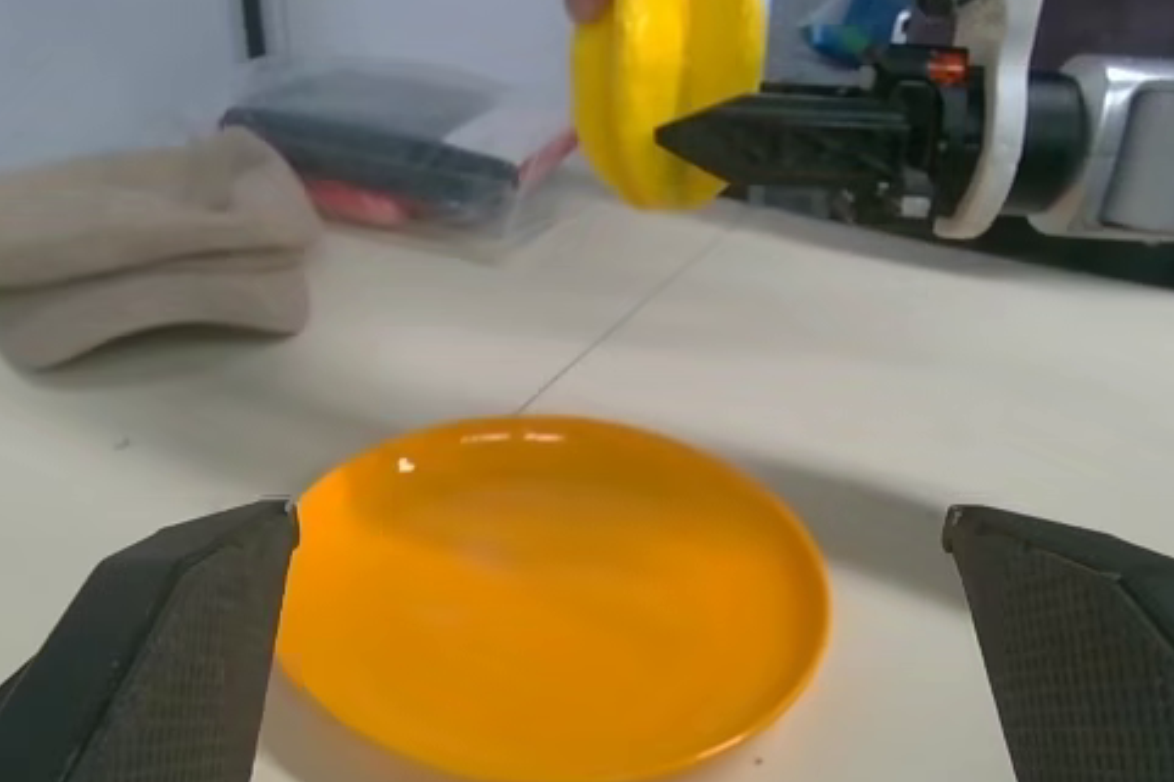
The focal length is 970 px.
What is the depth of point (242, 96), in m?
0.67
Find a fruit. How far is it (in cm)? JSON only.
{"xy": [668, 25], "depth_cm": 30.5}
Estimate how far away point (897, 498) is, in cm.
41.6
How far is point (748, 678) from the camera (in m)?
0.31
